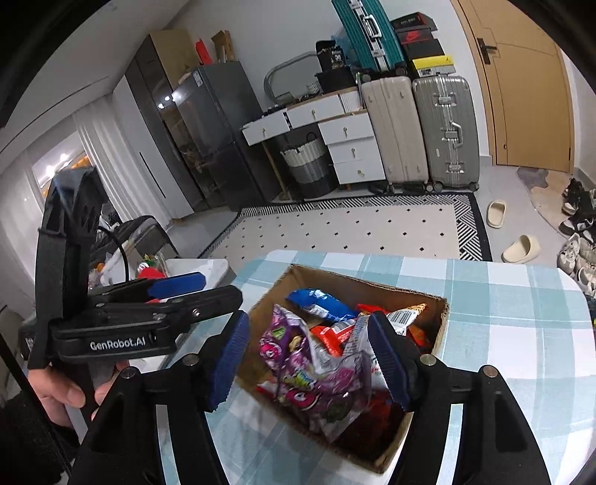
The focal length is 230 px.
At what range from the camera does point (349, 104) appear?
47.30 inches

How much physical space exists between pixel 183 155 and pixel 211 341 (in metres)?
2.643

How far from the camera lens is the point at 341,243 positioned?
1.229 meters

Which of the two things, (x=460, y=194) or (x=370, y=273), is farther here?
(x=460, y=194)

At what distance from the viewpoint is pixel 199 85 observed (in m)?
1.343

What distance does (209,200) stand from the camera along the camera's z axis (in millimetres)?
2415

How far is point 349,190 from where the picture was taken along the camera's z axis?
5.501 ft

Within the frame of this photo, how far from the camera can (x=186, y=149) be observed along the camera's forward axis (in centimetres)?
199.2

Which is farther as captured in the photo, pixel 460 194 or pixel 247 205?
pixel 247 205

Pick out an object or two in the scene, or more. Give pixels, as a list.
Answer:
- purple candy bag (316, 367)

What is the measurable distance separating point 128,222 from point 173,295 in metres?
2.048

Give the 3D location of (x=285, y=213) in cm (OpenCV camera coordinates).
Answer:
(-17.2, -34.7, 174.5)

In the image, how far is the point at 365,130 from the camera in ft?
4.116

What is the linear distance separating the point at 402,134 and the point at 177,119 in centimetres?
210.5

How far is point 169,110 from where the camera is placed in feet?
5.547

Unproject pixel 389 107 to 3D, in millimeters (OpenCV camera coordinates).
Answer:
(481, -895, 1081)

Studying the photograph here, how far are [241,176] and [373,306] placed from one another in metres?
1.938

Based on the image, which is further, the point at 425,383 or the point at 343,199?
the point at 343,199
